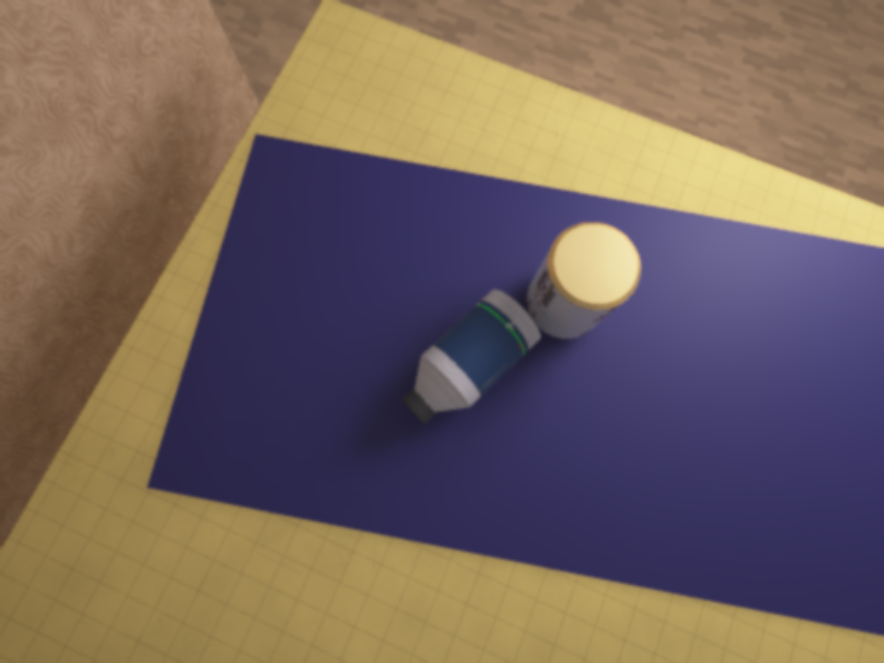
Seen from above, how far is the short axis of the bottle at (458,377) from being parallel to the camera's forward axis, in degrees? 44
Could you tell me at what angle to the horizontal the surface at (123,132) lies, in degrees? 90
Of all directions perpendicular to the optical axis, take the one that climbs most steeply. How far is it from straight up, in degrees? 76
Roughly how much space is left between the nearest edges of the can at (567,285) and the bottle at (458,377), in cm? 1.6
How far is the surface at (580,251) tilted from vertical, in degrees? 90
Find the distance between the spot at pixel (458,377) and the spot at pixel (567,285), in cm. 11.6
